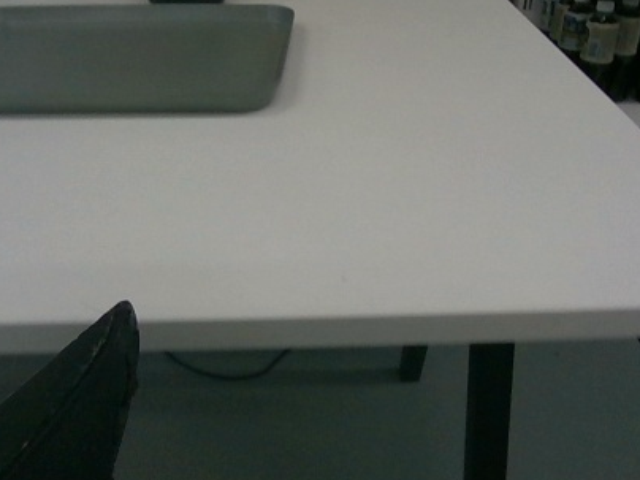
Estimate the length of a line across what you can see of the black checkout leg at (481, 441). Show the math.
Actual size ≈ 4.2 cm
Opposite edges: (466, 441), (507, 443)
Size in the image = √((507 - 466)² + (443 - 441)²) = 41 px
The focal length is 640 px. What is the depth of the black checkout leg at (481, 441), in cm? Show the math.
Depth = focal length × actual size / size in the image = 640 × 4.2 / 41 = 65.6 cm
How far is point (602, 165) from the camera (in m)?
0.43
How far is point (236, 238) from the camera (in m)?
0.36
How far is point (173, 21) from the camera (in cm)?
72.1
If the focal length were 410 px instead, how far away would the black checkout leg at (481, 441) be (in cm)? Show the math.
Depth = focal length × actual size / size in the image = 410 × 4.2 / 41 = 42.0 cm
